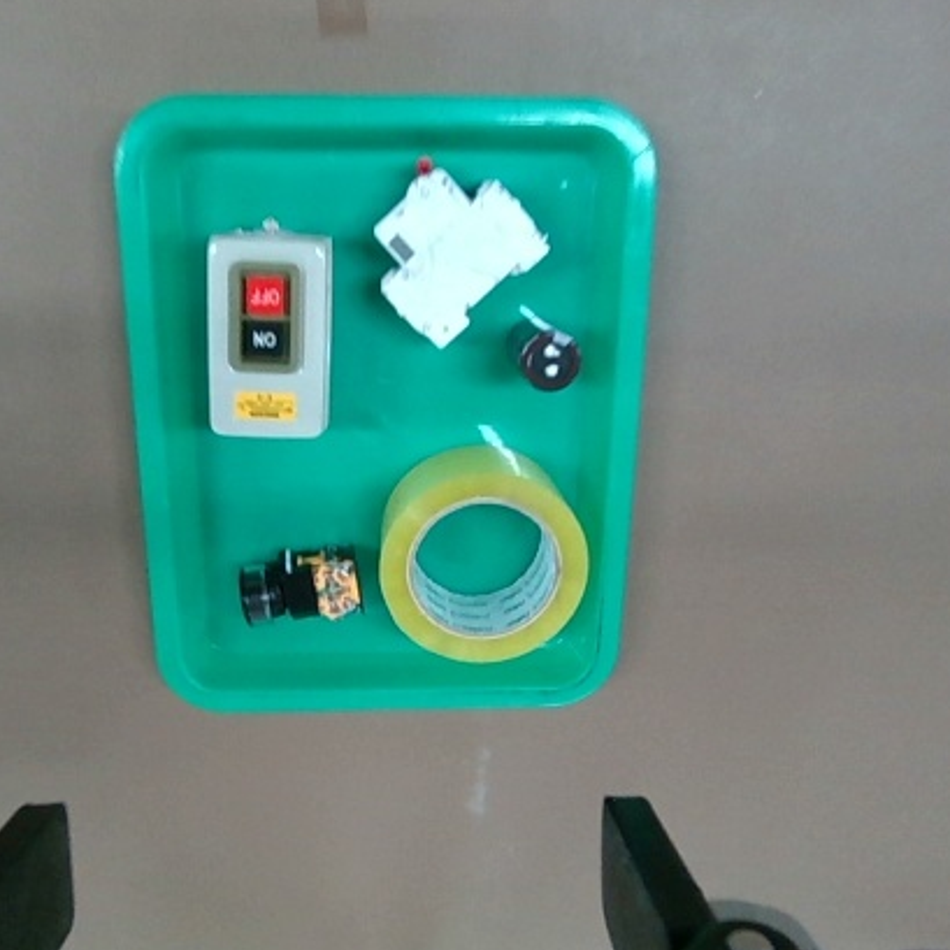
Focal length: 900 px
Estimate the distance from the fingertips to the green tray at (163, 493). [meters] Approx. 0.340 m.
